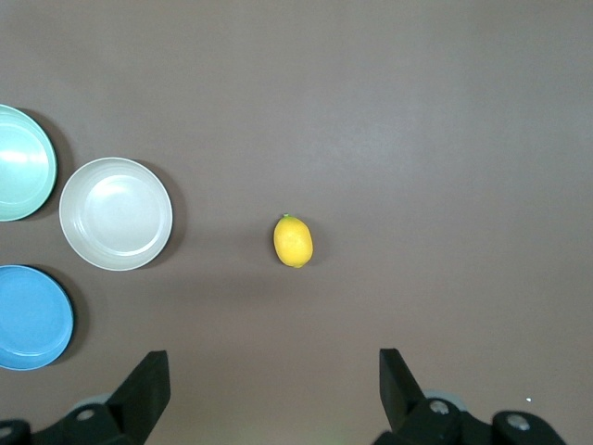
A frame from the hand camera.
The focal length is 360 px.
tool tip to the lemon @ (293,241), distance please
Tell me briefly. My estimate: 41.9 centimeters.
